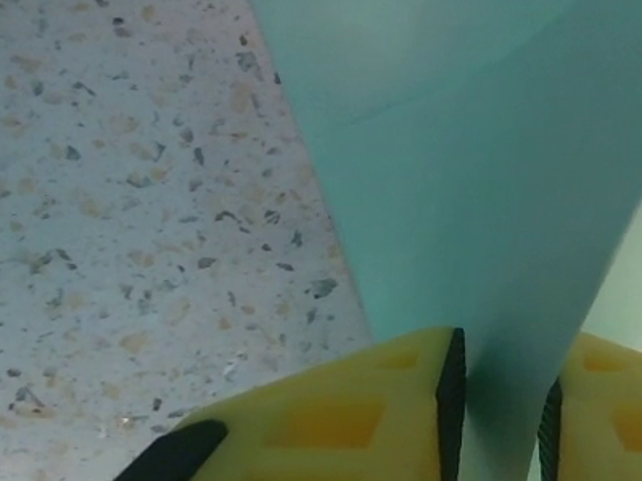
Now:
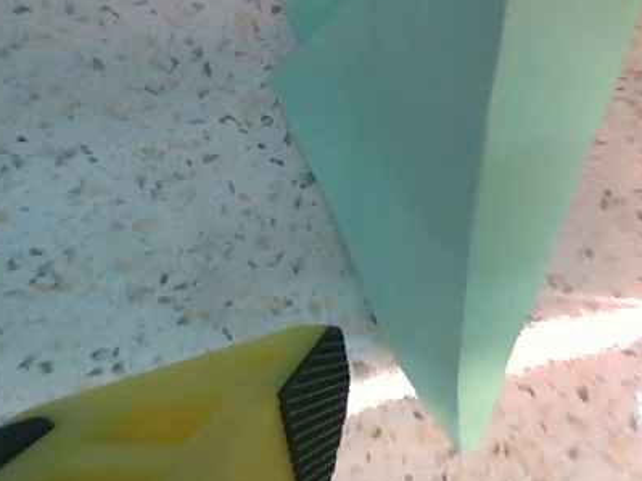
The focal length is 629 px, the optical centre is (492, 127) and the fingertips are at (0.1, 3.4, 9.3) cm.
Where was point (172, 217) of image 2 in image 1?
[164, 334]
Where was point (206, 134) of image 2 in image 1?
[200, 234]
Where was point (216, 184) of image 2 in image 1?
[214, 293]
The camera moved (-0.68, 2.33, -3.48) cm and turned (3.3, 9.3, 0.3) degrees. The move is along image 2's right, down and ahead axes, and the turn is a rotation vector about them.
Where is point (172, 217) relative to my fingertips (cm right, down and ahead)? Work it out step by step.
In image 1: (164, 334)
Lens distortion: small
Corrected for the turn = (164, 334) rotated by (-3.3, -9.3, -0.3) degrees = (12, 403)
Shift in y = 403 - 217 = 186 px
Pixels from centre = 403 - 127 = 276 px
Depth = (focal length · move down - pixels from centre · move ahead) / shift = (629 · 2.33 - 276 · (-3.48)) / 186 = (1465.57 - (-960.48)) / 186 = 2426.05 / 186 = 13.0 cm
Right of the camera = (x - centre x) · depth / focal length = (172 - 492) · 13.0 / 629 = -6.6 cm
Down from the camera = (y - centre y) · depth / focal length = (217 - 127) · 13.0 / 629 = 1.9 cm
From the fingertips = (right, down, depth) - fingertips = (-6.6, 1.9, 13.0) - (0.1, 3.4, 9.3) = (-6.7, -1.5, 3.7) cm
Between the fingers? no
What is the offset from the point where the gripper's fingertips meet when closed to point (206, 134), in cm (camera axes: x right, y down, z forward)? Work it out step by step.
In image 1: (200, 234)
Lens distortion: small
Corrected for the turn = (200, 234) rotated by (-3.3, -9.3, -0.3) degrees = (60, 286)
Shift in y = 286 - 134 = 152 px
Pixels from centre = 286 - 127 = 159 px
Depth = (focal length · move down - pixels from centre · move ahead) / shift = (629 · 2.33 - 159 · (-3.48)) / 152 = (1465.57 - (-553.32)) / 152 = 2018.89 / 152 = 13.3 cm
Right of the camera = (x - centre x) · depth / focal length = (206 - 492) · 13.3 / 629 = -6.0 cm
Down from the camera = (y - centre y) · depth / focal length = (134 - 127) · 13.3 / 629 = 0.1 cm
From the fingertips = (right, down, depth) - fingertips = (-6.0, 0.1, 13.3) - (0.1, 3.4, 9.3) = (-6.1, -3.3, 4.0) cm
Between the fingers? no
